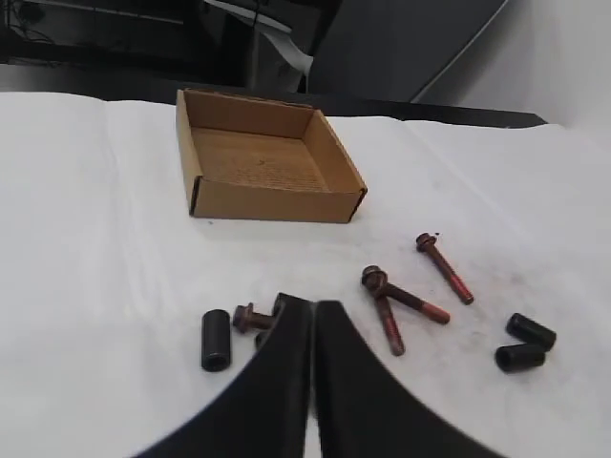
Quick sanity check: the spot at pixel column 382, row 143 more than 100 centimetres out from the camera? no
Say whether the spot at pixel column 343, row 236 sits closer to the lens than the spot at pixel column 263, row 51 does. yes
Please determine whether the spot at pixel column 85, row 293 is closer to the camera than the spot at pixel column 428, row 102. yes
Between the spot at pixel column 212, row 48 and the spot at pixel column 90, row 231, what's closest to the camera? the spot at pixel column 90, row 231
